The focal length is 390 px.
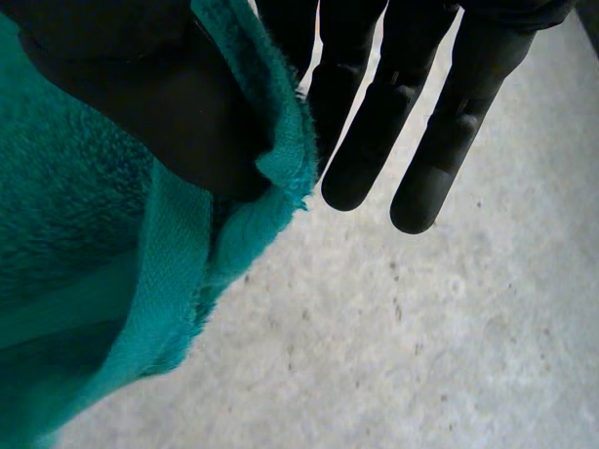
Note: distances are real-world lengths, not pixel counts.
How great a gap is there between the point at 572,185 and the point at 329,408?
0.800 m

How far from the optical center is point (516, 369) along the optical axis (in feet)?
2.482

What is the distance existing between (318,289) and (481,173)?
457mm

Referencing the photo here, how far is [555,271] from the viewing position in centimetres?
85.6

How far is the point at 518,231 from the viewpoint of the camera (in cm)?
82.7

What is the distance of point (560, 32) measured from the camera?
1.022 m

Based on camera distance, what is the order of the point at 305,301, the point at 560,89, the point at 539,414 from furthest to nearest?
1. the point at 560,89
2. the point at 539,414
3. the point at 305,301

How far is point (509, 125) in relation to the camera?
876 mm

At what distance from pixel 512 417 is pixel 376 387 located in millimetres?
317

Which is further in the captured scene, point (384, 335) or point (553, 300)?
point (553, 300)

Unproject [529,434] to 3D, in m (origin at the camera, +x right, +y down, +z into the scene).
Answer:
(0.441, 0.404, 0.739)

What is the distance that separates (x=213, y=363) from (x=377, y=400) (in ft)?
0.908

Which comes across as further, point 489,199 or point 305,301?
point 489,199

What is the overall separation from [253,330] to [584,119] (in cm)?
101.6

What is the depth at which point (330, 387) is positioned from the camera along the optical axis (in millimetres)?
593

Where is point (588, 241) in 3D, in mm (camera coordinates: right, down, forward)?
(693, 41, 921)

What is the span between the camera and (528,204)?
0.856 metres

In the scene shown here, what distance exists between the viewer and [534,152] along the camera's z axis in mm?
894

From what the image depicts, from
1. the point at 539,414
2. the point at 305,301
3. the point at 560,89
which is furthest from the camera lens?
the point at 560,89

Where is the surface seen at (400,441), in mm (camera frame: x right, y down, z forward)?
(164, 354, 626)

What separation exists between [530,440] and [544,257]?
373mm

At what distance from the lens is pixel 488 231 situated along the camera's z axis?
79.0 centimetres

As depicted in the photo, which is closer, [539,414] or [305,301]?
[305,301]
